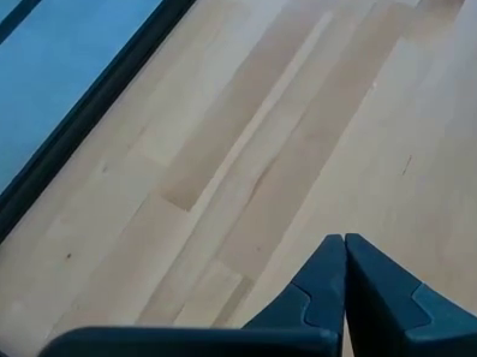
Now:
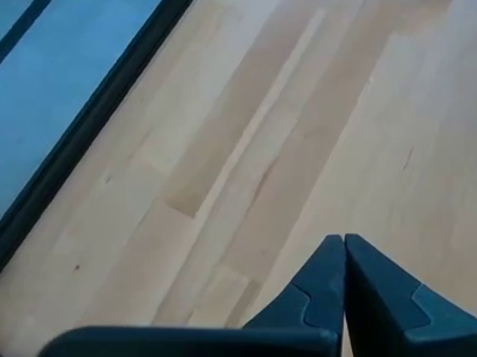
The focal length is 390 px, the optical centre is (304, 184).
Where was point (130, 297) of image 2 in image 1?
[121, 288]
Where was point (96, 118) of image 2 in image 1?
[97, 106]
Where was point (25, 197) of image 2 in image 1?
[20, 182]
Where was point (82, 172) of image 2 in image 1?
[79, 160]
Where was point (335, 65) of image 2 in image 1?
[340, 68]
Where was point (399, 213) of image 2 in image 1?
[395, 219]
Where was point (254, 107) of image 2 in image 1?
[256, 105]
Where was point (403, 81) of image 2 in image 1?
[406, 88]
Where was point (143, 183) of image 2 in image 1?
[141, 174]
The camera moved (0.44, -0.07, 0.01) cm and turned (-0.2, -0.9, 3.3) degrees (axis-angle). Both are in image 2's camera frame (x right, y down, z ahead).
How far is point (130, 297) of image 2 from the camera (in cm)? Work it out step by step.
Match in image 1: (121, 288)
Lens distortion: small
With the camera's turn undone = (121, 288) rotated by (0.2, 0.9, -3.3) degrees = (135, 296)
Disparity in x = 135 - 130 = 5 px, too small to triangulate
Estimated depth ≈ 36.9 cm
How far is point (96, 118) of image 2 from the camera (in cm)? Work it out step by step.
Match in image 1: (97, 106)
Lens distortion: small
With the camera's turn undone = (97, 106) rotated by (0.2, 0.9, -3.3) degrees = (101, 117)
Disparity in x = 101 - 96 = 5 px, too small to triangulate
Estimated depth ≈ 42.3 cm
